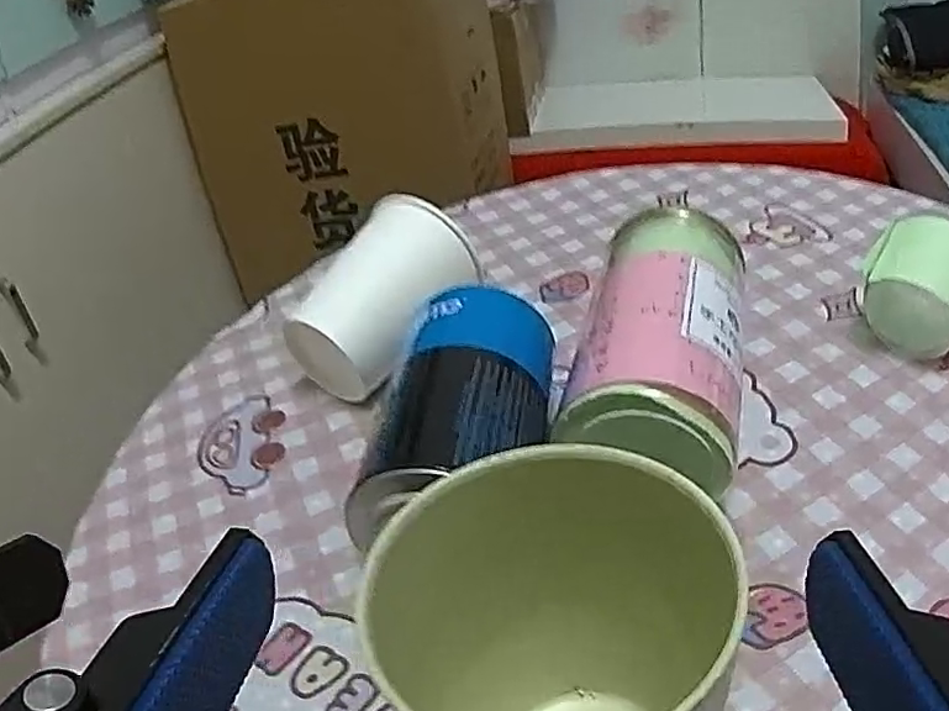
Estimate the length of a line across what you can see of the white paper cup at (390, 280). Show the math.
Real span ≈ 10.4 cm
Opposite edges: (304, 373), (450, 218)
Span in the image = sqrt((450 - 304)^2 + (373 - 218)^2) = 213 px
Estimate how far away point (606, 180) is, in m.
0.526
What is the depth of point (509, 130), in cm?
144.9
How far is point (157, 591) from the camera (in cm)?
27.7
